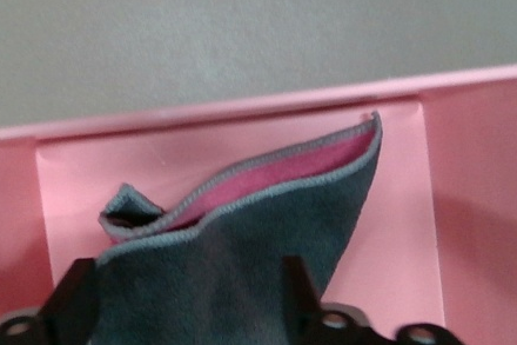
**Give the distance from the end effector fingertips to the pink bin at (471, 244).**
~0.148 m

